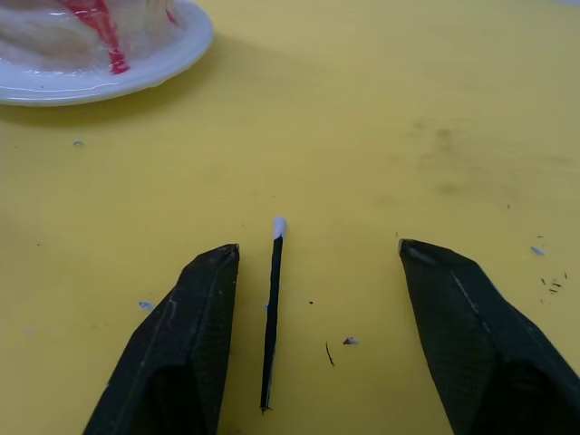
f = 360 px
[request] What's the depth to point x=396, y=208 in inches? Reply in plain English.
[reply] Roughly 5 inches from the viewpoint.
[request] Give the depth of point x=254, y=248 relative to the camera. Answer in inches. Reply in plain English.
[reply] 4 inches, roughly.
[request] If you measured straight from point x=254, y=248 to point x=396, y=208 with a ruler, what would you get in inches? Reply in plain English.
[reply] Estimated: 2 inches.
[request] Where along the depth axis is point x=301, y=231, counting from the camera in inches? Reply in plain English.
[reply] Roughly 4 inches.
[request] Point x=141, y=288 is how far from the camera in inches? Reply in plain English.
[reply] It's 4 inches away.
[request] Find the distance between point x=301, y=231 and point x=337, y=301. Answer in inches. Reply in plain English.
[reply] Just about 1 inch.
